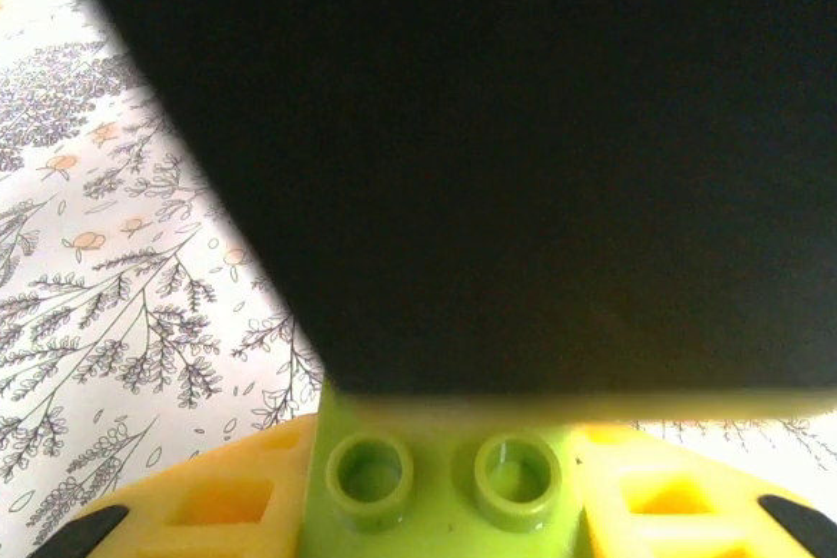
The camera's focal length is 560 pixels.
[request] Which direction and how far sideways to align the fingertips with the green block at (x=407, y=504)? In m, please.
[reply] Left: 0.004 m
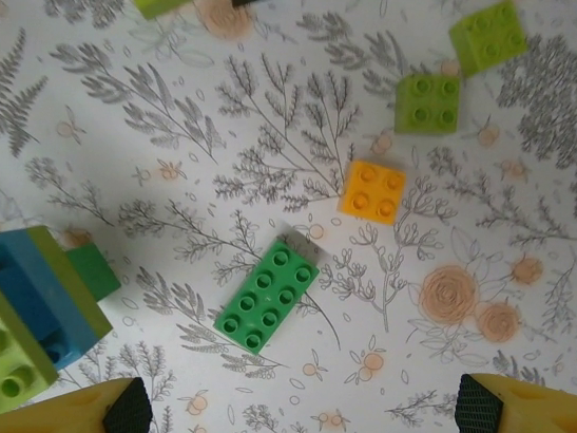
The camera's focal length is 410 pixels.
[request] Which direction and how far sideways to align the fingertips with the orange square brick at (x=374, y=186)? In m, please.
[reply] Right: 0.044 m
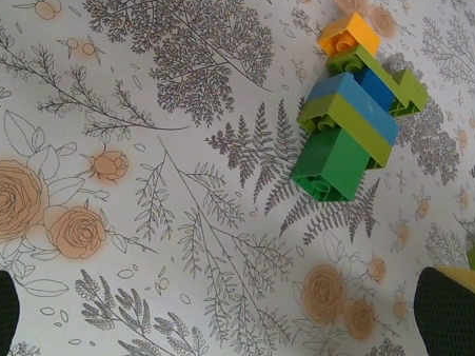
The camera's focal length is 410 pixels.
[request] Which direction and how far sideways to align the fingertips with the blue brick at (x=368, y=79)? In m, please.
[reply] Right: 0.115 m
